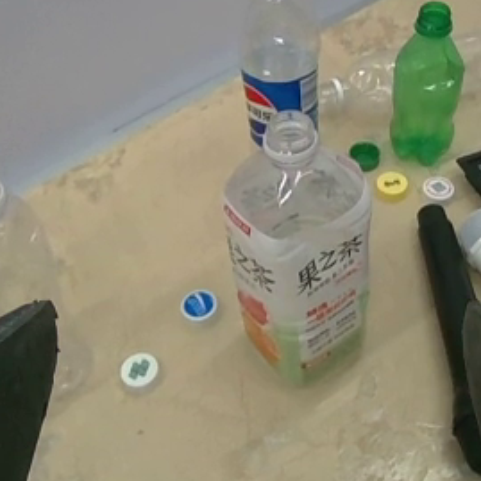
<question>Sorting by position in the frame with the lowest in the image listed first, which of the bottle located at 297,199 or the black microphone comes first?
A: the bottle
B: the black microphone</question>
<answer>B</answer>
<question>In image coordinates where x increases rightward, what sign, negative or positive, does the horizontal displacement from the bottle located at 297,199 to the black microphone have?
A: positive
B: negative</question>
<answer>A</answer>
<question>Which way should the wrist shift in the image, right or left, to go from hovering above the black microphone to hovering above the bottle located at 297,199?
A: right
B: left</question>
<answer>B</answer>
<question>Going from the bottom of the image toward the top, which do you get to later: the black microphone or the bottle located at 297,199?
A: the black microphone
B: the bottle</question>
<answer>B</answer>
